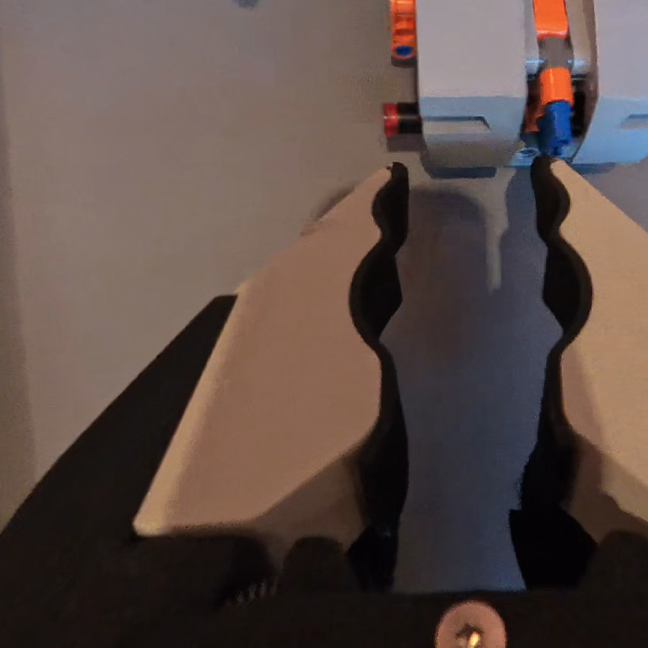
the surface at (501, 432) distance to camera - 0.16 m
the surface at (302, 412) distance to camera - 0.08 m
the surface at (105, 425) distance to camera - 0.09 m
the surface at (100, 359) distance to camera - 0.17 m
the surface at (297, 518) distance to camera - 0.07 m
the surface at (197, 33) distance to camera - 0.18 m
